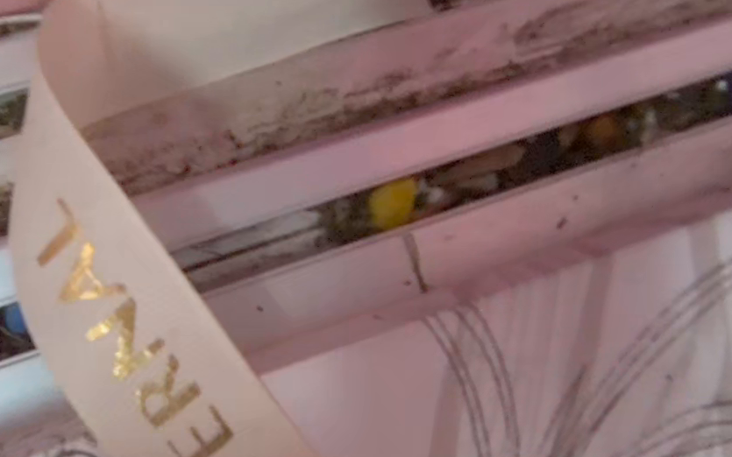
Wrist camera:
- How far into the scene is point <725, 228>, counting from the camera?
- approx. 12.2 cm
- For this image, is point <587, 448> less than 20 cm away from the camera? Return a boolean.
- true
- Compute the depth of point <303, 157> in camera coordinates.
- approx. 10.9 cm
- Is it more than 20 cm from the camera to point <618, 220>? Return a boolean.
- false
